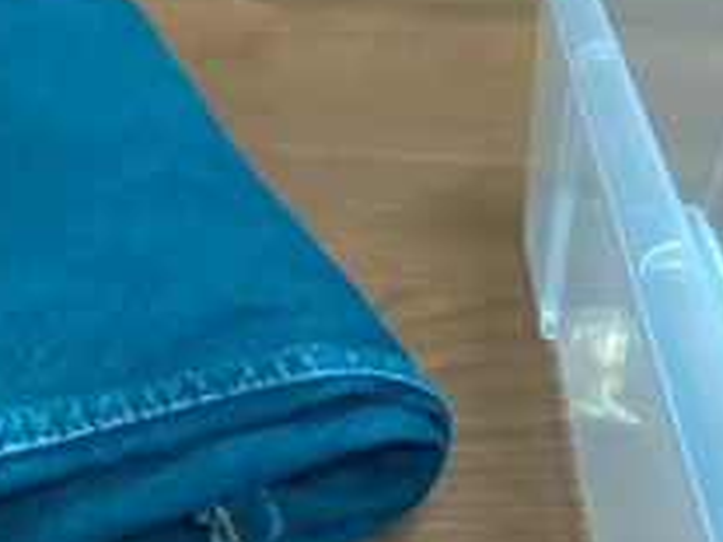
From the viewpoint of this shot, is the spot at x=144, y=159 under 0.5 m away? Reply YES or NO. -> YES
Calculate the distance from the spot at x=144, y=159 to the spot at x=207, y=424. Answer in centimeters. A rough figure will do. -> 11 cm
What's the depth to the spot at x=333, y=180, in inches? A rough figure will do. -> 18 in
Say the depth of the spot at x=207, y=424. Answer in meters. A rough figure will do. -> 0.26 m
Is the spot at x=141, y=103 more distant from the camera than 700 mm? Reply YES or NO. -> NO
